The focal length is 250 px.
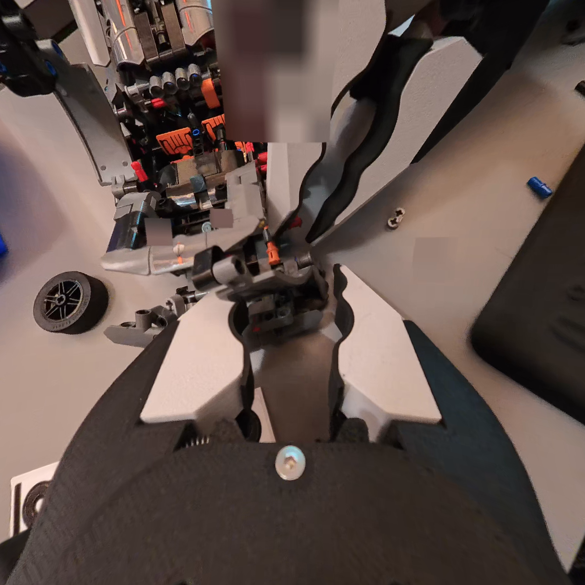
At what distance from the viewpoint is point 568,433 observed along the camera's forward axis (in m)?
0.12

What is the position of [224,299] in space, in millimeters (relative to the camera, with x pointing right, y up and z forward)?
(-28, -3, 102)

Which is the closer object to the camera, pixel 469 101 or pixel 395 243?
pixel 469 101

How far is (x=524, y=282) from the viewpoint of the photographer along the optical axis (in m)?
0.13

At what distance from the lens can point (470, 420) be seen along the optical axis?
0.198 ft

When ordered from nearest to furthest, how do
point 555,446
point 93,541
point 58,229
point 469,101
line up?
point 93,541
point 469,101
point 555,446
point 58,229

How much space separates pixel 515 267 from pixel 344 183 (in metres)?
0.11

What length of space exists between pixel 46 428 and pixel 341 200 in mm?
227

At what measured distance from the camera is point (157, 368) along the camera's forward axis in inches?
2.89

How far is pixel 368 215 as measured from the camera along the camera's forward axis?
172mm

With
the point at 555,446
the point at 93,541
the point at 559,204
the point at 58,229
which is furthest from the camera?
the point at 58,229

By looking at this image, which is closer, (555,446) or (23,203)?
(555,446)

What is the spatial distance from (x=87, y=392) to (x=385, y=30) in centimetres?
23.6

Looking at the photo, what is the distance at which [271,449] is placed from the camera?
51 millimetres

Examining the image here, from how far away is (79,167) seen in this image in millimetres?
220

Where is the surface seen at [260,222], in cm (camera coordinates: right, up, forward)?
(-1.4, 3.1, 10.8)

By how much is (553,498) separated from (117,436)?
0.19m

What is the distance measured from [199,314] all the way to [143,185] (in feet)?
0.33

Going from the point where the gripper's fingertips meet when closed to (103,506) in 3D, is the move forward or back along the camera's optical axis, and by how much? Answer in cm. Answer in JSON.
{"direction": "back", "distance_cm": 10.8}

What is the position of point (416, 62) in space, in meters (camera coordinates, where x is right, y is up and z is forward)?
(0.045, 0.083, 0.089)

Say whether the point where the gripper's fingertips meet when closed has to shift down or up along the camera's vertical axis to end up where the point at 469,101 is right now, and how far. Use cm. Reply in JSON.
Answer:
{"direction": "up", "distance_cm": 6.4}

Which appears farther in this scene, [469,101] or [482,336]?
[482,336]

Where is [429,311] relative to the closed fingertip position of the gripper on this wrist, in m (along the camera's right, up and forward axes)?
(0.082, -0.027, -0.003)

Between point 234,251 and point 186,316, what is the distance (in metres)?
0.04

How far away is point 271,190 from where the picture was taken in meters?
0.12

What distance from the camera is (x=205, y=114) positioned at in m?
0.16

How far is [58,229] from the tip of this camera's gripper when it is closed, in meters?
0.20
